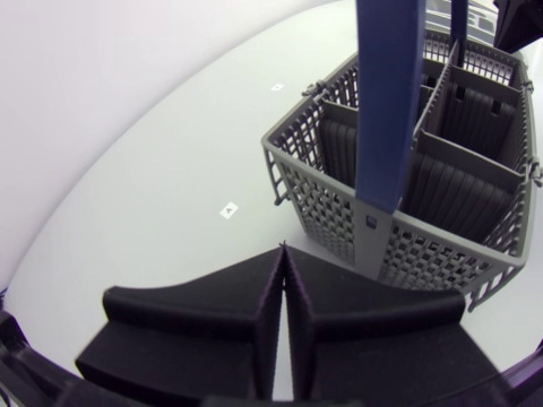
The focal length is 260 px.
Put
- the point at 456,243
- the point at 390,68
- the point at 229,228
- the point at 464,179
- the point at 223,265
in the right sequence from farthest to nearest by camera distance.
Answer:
the point at 229,228
the point at 223,265
the point at 464,179
the point at 456,243
the point at 390,68

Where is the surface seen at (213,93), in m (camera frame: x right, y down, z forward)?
(-0.112, -0.207, 0.445)

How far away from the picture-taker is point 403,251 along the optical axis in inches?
4.85

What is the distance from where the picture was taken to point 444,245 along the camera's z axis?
0.324 feet

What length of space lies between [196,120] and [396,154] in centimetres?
38.8

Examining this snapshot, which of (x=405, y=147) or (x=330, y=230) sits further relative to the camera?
(x=330, y=230)

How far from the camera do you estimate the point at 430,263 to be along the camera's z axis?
11.7 cm

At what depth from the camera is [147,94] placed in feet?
1.609

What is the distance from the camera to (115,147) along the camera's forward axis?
0.454 metres

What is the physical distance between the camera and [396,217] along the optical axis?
0.106 meters

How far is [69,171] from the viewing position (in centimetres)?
42.4

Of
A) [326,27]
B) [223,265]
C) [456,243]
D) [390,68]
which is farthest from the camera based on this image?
[326,27]

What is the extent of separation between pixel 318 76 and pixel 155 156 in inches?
11.77

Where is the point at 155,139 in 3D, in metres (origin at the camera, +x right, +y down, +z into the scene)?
(-0.207, -0.110, 0.413)

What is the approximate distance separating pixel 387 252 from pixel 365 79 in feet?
0.338

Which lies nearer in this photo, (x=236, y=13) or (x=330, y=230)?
(x=330, y=230)

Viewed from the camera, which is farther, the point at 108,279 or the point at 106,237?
the point at 106,237

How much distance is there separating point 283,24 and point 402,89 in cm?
71.8

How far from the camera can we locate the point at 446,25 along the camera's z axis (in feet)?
1.131

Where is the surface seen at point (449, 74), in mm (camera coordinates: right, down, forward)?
(149, -106, 156)

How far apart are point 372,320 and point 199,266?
0.234 m

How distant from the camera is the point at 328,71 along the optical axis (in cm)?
38.2

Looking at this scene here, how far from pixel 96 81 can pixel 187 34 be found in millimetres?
237
